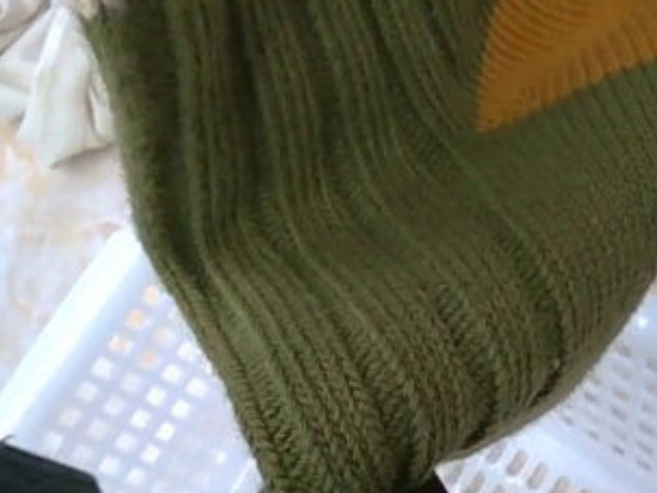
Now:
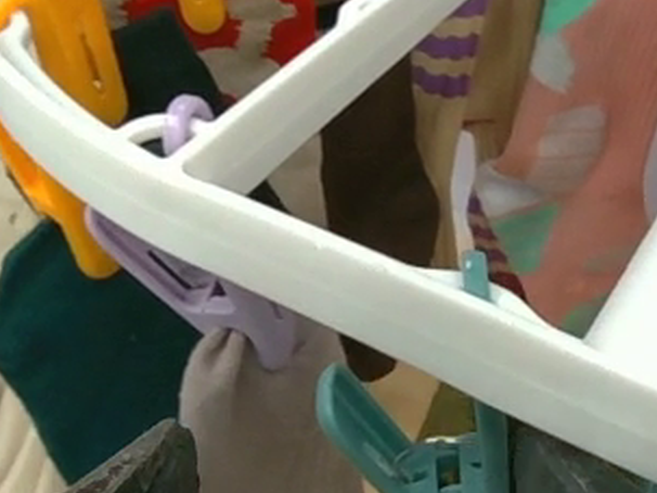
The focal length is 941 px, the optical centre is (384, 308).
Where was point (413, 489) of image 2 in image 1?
moved
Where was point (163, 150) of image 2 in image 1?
out of view
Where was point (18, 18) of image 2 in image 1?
out of view
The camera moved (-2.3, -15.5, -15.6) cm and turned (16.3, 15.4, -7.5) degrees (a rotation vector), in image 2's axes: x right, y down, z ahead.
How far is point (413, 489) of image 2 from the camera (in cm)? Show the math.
Same point in image 1: it moved, so can't triangulate
Depth by eye ≈ 17.3 cm
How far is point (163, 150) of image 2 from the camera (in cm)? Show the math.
Same point in image 1: out of view, so can't triangulate
Depth by eye ≈ 16.7 cm
